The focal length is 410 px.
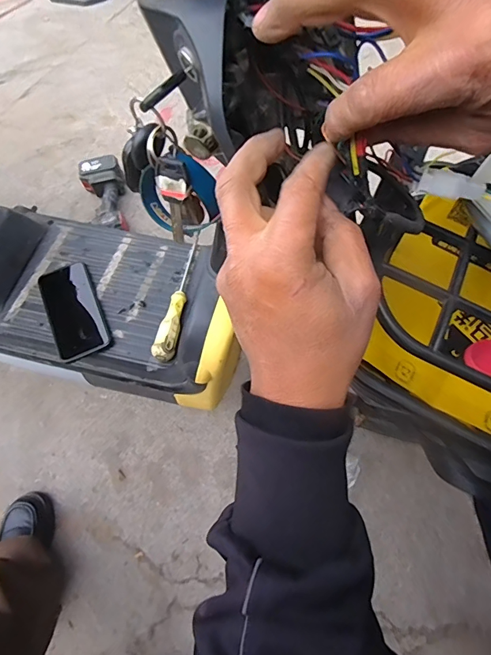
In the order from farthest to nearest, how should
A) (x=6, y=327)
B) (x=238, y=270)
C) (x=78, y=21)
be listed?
(x=78, y=21), (x=6, y=327), (x=238, y=270)

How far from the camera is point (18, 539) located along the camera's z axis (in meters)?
0.73

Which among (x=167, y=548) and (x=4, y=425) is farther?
(x=4, y=425)

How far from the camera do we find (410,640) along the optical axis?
2.269 feet

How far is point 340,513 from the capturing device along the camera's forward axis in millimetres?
240

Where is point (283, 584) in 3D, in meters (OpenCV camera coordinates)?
(0.019, 0.130, 0.208)

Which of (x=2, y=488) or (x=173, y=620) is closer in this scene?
(x=173, y=620)

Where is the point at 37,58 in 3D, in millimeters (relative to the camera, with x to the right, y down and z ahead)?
(-735, -951, 1458)

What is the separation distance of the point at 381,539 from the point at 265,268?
710 millimetres

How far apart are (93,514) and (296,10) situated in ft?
2.86

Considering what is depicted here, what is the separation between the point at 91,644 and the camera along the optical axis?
0.72 metres

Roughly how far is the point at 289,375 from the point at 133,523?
2.354 feet

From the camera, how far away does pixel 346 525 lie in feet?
0.79

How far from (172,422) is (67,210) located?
2.267ft

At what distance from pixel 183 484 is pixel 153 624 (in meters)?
0.24

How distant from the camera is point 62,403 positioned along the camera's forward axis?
912 mm

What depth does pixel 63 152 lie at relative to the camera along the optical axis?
4.041 ft

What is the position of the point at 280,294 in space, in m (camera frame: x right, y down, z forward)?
(0.017, -0.016, 0.199)

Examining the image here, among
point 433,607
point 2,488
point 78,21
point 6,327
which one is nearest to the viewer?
point 6,327

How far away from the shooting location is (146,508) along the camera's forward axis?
807mm

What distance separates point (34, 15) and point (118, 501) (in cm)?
179.9

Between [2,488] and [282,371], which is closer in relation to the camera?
[282,371]

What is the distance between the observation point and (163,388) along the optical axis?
633 millimetres
